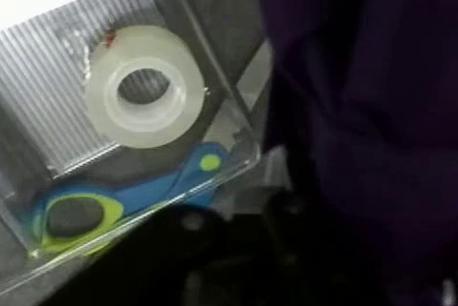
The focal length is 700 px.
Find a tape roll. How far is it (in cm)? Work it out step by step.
Position in the image: (145, 125)
Edges: (145, 26), (145, 148)
Size in the image = 148 - 26 = 122 px
Physical size ≈ 5.5 cm
Depth = focal length * physical size / size in the image = 700 * 5.5 / 122 = 31.6 cm
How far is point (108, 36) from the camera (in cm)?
31.0
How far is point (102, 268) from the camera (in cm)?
11.0
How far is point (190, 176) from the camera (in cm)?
35.1
